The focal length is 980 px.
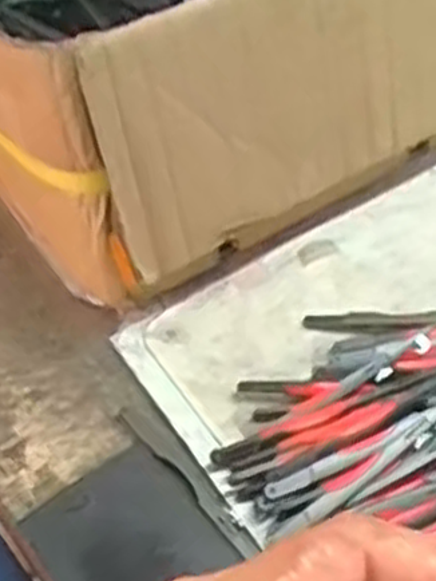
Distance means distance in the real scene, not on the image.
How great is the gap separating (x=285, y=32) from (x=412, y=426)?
172 mm

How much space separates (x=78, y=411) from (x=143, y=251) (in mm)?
75

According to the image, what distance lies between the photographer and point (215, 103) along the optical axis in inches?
16.16

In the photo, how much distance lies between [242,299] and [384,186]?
10.7 centimetres

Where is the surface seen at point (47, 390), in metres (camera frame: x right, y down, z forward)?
(-0.075, 0.044, 0.432)

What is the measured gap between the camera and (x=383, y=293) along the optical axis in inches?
18.13

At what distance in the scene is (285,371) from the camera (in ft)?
1.416

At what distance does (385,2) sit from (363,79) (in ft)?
0.112

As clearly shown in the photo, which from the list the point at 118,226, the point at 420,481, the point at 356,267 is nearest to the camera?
the point at 420,481

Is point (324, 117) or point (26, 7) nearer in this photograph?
point (324, 117)

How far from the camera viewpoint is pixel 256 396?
421 mm

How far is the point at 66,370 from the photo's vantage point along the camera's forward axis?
0.440 m

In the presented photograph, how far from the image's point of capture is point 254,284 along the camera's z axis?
1.542ft

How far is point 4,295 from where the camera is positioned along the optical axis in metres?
0.475

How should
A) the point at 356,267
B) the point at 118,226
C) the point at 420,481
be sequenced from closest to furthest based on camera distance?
the point at 420,481 → the point at 118,226 → the point at 356,267

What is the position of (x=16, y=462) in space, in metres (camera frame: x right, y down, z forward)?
(-0.084, 0.071, 0.407)

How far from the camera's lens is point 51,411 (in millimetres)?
426

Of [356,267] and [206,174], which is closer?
[206,174]

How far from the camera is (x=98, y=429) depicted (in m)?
0.419

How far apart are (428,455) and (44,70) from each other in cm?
20.5

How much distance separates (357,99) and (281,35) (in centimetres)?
5.3

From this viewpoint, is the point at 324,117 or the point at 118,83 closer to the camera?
the point at 118,83

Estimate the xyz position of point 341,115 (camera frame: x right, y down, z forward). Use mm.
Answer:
(56, -79, 447)
